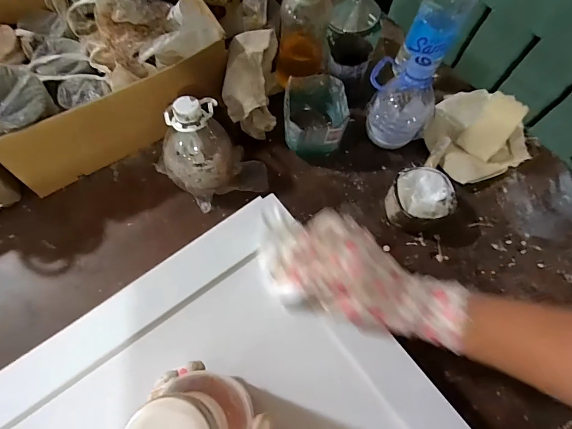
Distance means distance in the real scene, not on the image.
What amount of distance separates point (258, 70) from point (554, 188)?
43.9 cm

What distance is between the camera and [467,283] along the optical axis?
1.524ft

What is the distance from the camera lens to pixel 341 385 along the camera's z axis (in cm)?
33.4

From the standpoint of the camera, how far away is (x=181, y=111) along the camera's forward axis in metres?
0.376

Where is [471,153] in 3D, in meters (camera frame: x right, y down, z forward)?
(0.258, -0.085, 0.525)

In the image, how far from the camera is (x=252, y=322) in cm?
34.9

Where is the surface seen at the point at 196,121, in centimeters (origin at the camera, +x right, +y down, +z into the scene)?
(-10.0, -10.3, 38.6)

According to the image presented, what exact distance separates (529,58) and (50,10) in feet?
3.538

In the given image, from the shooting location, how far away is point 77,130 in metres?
0.429

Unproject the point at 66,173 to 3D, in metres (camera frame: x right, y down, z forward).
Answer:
(-0.297, -0.056, 0.452)

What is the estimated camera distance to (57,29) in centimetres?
46.9

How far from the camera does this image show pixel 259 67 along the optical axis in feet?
1.529

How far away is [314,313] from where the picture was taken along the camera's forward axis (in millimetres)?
347

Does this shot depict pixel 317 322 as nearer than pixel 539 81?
Yes

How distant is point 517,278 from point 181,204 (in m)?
0.436

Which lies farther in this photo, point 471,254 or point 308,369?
point 471,254

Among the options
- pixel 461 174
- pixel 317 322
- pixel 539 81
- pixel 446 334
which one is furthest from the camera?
pixel 539 81

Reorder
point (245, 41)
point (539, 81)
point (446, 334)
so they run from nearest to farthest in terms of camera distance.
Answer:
point (446, 334)
point (245, 41)
point (539, 81)

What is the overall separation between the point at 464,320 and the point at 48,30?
609mm

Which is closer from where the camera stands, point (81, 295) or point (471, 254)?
point (81, 295)

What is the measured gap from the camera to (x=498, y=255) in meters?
0.478

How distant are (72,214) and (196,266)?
21.6 cm

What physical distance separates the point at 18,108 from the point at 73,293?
21.7 centimetres
